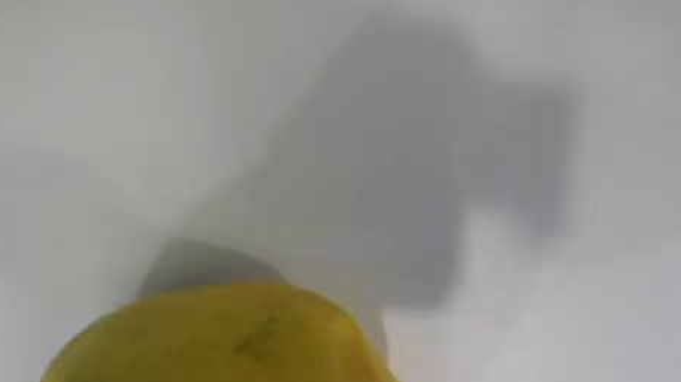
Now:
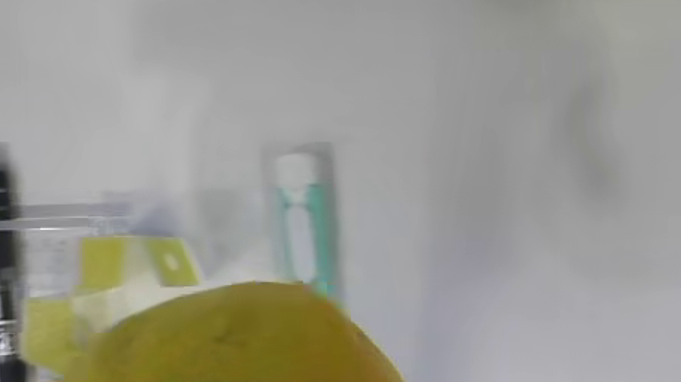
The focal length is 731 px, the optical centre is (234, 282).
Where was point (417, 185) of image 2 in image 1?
out of view
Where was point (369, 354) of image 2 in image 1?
moved
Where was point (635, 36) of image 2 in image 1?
[83, 10]
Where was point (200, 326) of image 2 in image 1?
moved
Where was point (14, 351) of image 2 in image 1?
out of view
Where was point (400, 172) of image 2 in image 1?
out of view
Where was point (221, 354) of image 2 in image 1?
moved
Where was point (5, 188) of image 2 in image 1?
out of view
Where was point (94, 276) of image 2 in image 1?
out of view
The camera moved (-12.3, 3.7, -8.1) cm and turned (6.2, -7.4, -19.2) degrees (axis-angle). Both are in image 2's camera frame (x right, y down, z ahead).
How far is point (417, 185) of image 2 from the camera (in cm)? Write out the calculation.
Same point in image 1: out of view, so can't triangulate
Depth ≈ 26.6 cm
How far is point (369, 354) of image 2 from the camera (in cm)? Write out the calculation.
Same point in image 1: it moved, so can't triangulate
Depth ≈ 13.7 cm
